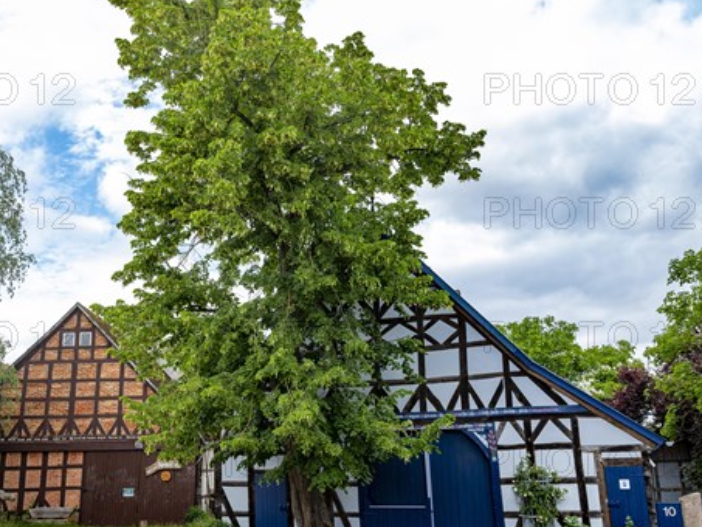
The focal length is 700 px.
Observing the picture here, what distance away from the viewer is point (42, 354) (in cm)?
2091

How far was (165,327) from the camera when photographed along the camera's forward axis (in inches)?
461

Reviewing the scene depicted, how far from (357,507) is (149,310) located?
17.7 feet

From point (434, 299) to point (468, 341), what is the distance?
4.94 ft

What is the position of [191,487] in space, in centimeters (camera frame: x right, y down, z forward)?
(-461, 646, 1983)

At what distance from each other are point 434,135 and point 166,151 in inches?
252

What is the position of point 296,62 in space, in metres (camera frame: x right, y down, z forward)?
(-0.90, -3.31, 11.70)

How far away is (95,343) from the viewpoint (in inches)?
821

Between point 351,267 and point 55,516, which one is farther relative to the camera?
point 55,516

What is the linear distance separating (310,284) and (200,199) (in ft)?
7.33

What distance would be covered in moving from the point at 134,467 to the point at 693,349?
1526cm

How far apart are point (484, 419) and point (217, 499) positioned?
556 cm

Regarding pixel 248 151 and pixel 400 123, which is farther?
pixel 400 123

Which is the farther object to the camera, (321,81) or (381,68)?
(381,68)

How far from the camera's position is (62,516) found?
19.4m

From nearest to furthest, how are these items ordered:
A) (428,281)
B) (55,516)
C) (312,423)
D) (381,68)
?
(312,423) → (428,281) → (381,68) → (55,516)

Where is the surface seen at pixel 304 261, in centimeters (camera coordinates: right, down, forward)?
(-77, -4, 1163)

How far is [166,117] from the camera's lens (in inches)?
468

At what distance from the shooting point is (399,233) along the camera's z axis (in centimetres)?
1267

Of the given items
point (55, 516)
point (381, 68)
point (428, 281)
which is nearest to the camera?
point (428, 281)

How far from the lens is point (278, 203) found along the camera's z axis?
39.5ft

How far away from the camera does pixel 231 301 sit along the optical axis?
39.8ft

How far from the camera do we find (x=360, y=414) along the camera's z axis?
37.2ft
